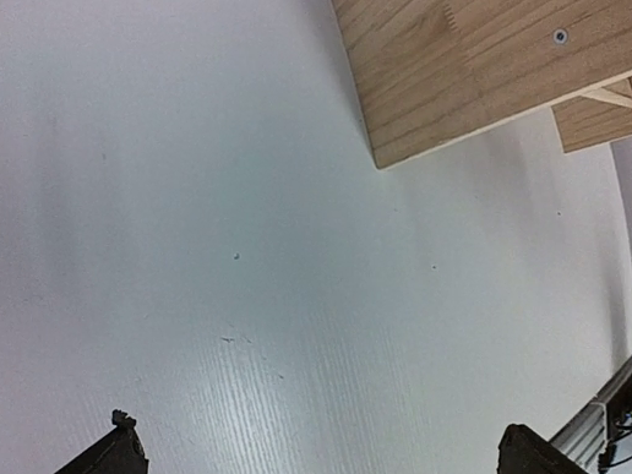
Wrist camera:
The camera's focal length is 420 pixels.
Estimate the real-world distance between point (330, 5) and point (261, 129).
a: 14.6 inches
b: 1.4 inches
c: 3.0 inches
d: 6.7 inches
d
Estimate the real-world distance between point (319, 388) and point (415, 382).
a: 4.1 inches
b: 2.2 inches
a
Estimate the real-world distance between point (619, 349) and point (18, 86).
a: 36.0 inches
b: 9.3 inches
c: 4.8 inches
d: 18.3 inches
a
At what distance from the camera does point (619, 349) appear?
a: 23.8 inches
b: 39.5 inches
a
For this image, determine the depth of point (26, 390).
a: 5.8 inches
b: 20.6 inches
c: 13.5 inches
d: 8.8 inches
d
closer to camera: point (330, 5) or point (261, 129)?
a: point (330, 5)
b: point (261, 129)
b
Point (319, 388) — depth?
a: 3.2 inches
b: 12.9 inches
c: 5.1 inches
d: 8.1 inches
b
